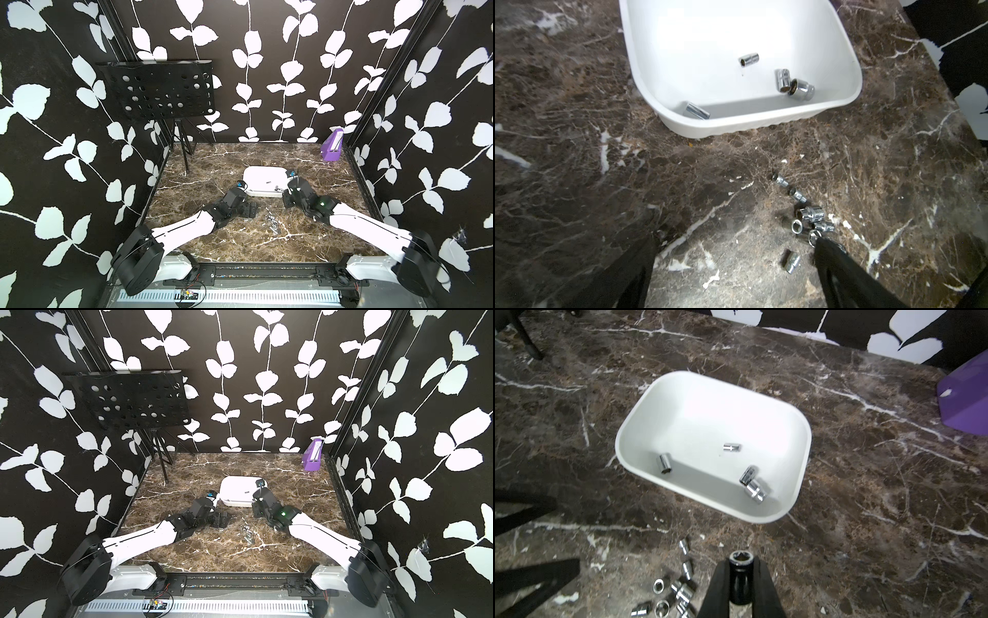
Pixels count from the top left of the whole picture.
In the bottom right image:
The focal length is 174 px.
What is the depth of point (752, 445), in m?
0.289
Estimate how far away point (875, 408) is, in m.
0.323
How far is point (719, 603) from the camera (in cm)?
6.4
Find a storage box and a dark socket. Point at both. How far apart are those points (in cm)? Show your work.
Storage box: pixel (633, 422), depth ≈ 23.9 cm
Dark socket: pixel (741, 588), depth ≈ 8.2 cm
Difference across the image ≈ 18.4 cm
Depth difference = 23.9 - 8.2 = 15.7 cm
Straight-line distance = √(difference across the image² + depth difference²) = √(18.4² + 15.7²) = 24.2 cm
